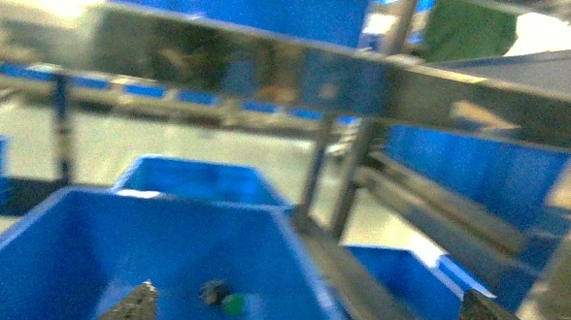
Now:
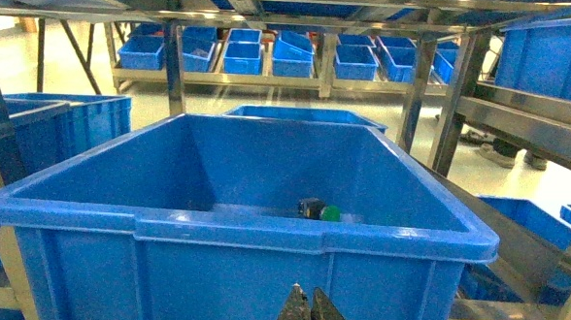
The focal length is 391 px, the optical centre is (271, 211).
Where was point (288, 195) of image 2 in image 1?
[190, 276]
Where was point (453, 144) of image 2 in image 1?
[350, 206]
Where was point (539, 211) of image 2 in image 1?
[419, 262]
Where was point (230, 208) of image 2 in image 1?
[124, 290]
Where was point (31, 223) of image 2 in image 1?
out of view
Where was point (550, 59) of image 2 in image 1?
[430, 140]
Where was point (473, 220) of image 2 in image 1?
out of view
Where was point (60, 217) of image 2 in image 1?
out of view
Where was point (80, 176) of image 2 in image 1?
out of view
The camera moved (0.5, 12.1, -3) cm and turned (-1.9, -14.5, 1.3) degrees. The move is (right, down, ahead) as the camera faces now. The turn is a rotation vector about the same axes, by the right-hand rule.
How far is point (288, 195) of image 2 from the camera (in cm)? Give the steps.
Same point in image 1: (190, 276)
Lens distortion: small
With the camera's turn undone = (190, 276) rotated by (1.9, 14.5, -1.3) degrees = (292, 262)
Shift in y = 262 - 195 = 67 px
Pixels from centre = 262 - 211 = 51 px
Depth = (focal length * move down - pixels from centre * move ahead) / shift = (391 * 12.1 - 51 * (-3)) / 67 = (4731.1 - (-153)) / 67 = 4884.1 / 67 = 72.9 cm
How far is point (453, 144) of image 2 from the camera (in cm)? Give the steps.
Same point in image 1: (350, 206)
Lens distortion: small
With the camera's turn undone = (350, 206) rotated by (1.9, 14.5, -1.3) degrees = (461, 189)
Shift in y = 189 - 144 = 45 px
Pixels from centre = 189 - 211 = -22 px
Depth = (focal length * move down - pixels from centre * move ahead) / shift = (391 * 12.1 - (-22) * (-3)) / 45 = (4731.1 - 66) / 45 = 4665.1 / 45 = 103.7 cm
